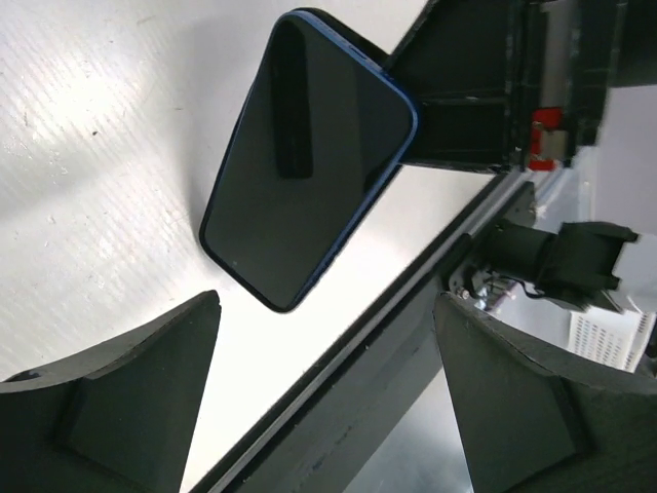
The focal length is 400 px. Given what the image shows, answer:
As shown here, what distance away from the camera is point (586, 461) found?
0.063 metres

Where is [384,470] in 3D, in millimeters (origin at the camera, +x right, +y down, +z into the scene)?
(63, 254, 467)

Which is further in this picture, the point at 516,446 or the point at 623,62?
the point at 623,62

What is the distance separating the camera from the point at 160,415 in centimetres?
9.8

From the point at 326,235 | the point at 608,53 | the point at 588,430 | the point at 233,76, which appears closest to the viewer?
the point at 588,430

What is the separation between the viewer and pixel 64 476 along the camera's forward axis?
0.220ft

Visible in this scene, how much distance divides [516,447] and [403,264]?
0.312 metres

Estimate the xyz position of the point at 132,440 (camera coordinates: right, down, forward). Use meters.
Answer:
(-0.042, 0.040, 0.085)

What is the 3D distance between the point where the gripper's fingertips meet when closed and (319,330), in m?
0.194

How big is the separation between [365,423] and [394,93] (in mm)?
355

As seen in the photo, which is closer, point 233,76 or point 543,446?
point 543,446

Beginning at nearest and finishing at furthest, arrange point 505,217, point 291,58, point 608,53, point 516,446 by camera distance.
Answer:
point 516,446
point 608,53
point 291,58
point 505,217

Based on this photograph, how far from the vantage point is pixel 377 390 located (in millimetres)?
412

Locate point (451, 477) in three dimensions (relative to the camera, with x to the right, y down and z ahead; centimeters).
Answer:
(18.6, 34.5, 61.5)

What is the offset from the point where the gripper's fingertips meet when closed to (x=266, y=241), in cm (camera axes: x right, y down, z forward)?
(-3.1, -2.3, 5.9)

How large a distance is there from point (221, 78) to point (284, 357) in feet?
0.673

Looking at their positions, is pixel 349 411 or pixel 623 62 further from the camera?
pixel 349 411

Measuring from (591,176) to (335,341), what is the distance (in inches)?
22.52

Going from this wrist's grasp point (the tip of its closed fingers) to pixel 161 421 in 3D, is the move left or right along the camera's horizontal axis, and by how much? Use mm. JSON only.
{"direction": "left", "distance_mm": 40}

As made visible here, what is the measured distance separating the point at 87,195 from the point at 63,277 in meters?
0.043

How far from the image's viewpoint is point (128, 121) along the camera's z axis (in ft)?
0.662

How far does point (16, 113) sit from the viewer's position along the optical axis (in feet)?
0.566

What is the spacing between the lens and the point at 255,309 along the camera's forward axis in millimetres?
287

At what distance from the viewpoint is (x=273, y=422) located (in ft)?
1.088

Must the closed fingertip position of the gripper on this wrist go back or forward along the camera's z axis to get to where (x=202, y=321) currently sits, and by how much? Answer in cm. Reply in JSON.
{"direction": "back", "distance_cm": 2.1}

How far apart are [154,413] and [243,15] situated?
0.710 ft

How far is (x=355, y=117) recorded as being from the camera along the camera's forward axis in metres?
0.156
